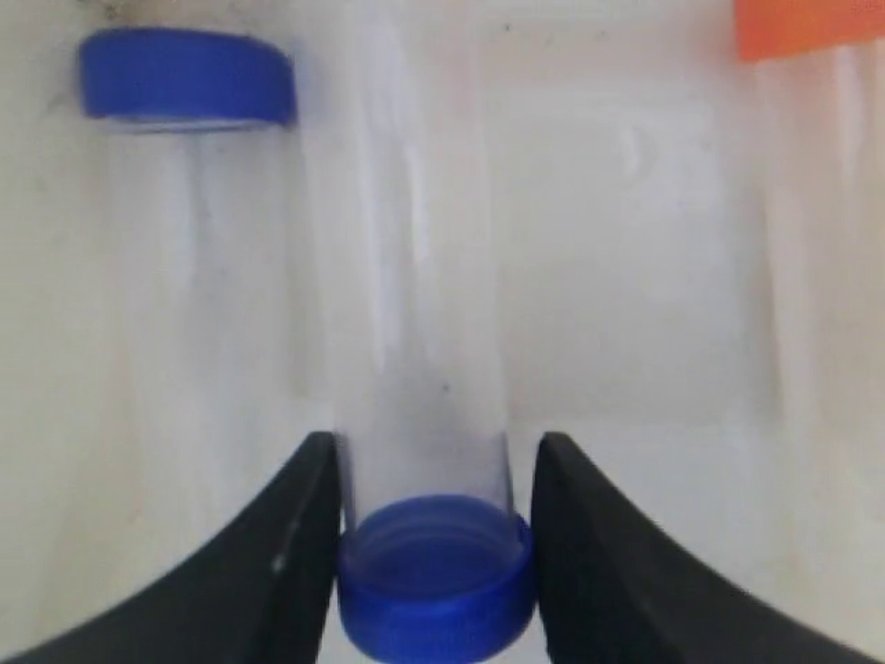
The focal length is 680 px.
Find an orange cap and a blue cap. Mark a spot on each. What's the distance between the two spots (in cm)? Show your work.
Orange cap: pixel (776, 28), depth ≈ 10.9 cm
Blue cap: pixel (158, 76), depth ≈ 10.5 cm
Gap in the image plane ≈ 9.6 cm
Depth gap = 10.9 − 10.5 = 0.4 cm
Straight-line distance = √(gap in the image plane² + depth gap²) = √(9.6² + 0.4²) = 9.6 cm
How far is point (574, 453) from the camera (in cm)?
10.9
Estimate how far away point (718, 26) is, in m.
0.123
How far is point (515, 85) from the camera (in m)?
0.130
